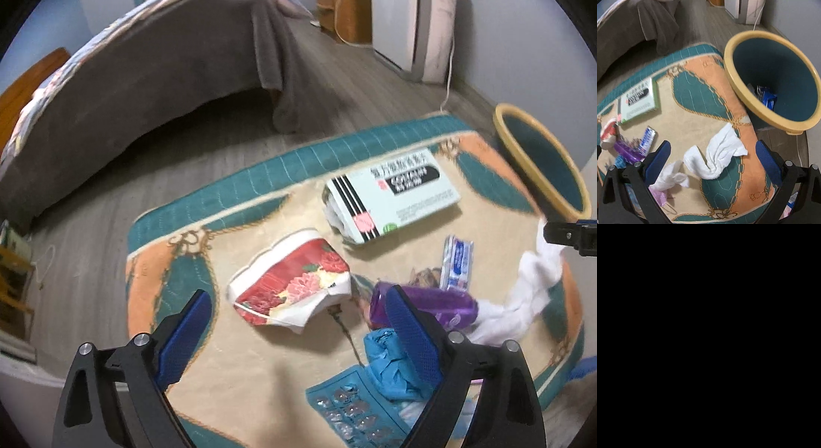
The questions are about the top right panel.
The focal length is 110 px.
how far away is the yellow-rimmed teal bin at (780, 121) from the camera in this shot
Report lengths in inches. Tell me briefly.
The yellow-rimmed teal bin at (780, 121) has a depth from the camera of 5 in.

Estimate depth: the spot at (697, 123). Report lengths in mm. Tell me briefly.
The depth of the spot at (697, 123) is 171 mm.

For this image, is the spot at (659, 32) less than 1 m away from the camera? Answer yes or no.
Yes

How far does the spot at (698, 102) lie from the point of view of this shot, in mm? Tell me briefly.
The spot at (698, 102) has a depth from the camera of 181 mm.

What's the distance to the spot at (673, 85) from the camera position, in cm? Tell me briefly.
In this image, the depth of the spot at (673, 85) is roughly 20 cm.

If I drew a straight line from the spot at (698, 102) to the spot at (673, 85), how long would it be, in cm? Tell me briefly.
The distance of the spot at (698, 102) from the spot at (673, 85) is about 7 cm.

